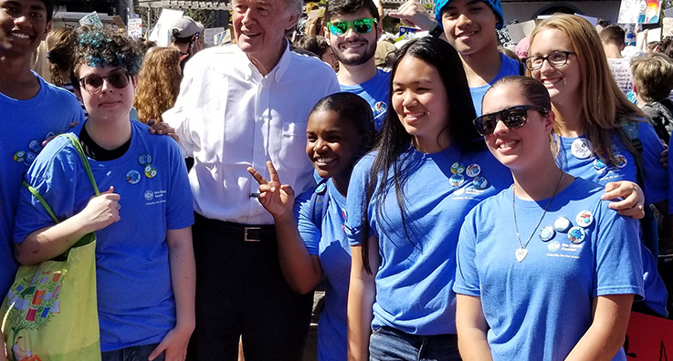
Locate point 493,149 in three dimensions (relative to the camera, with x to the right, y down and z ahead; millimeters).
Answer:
(523, -105, 2820)

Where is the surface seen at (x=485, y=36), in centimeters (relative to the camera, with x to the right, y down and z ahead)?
(69, -67, 391)

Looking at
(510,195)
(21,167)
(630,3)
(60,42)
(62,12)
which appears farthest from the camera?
(62,12)

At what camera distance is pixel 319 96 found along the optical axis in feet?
12.7

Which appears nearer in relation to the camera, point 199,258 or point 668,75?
point 199,258

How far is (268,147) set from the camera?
3.76m

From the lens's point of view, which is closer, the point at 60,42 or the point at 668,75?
the point at 60,42

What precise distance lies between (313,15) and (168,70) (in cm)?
441

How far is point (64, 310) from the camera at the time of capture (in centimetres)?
311

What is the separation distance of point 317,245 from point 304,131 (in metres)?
0.54

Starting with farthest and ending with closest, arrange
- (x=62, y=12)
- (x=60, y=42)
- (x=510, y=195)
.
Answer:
1. (x=62, y=12)
2. (x=60, y=42)
3. (x=510, y=195)

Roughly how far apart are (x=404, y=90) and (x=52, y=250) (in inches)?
56.6

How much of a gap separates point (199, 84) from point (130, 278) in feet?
3.27

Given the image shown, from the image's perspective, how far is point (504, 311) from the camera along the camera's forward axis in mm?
2779

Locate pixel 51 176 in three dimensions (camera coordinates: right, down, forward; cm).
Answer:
(-108, -2, 323)

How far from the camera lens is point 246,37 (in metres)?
3.69

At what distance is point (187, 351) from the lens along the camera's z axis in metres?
3.81

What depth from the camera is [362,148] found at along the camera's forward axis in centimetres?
355

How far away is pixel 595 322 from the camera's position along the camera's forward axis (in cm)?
265

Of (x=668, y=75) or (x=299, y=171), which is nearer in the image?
(x=299, y=171)

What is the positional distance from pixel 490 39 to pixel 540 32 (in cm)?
56

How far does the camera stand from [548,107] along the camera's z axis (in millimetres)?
2808

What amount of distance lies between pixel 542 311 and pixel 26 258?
192 cm
